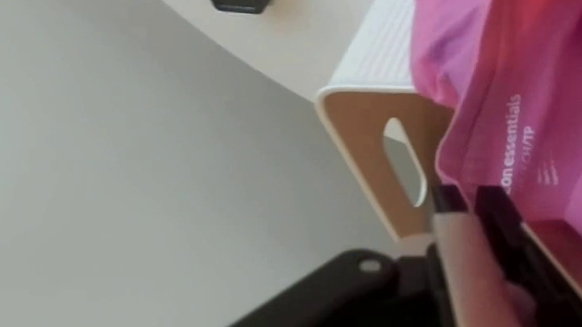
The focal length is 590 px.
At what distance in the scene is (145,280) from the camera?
72.6 cm

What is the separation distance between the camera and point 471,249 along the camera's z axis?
11.6 centimetres

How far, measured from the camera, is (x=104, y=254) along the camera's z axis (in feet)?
2.356

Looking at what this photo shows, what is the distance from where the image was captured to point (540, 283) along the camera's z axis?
0.380ft

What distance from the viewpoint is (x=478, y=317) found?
92mm

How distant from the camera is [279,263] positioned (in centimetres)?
79.5

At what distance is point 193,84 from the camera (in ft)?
2.729

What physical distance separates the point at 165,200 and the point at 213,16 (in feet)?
0.885

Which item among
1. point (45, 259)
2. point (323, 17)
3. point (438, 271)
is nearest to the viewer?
point (438, 271)

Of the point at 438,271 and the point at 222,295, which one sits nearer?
the point at 438,271

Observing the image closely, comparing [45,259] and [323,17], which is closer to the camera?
[323,17]

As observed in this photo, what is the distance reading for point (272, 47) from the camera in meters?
0.602

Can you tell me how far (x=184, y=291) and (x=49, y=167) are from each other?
21.4 centimetres

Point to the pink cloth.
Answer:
[567, 93]

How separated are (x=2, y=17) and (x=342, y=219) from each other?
509 millimetres

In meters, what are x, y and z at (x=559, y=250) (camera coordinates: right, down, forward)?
(0.055, 0.018, 0.117)

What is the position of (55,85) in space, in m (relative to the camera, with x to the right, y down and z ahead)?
(-0.285, -0.096, 0.761)

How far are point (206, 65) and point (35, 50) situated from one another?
0.694 feet
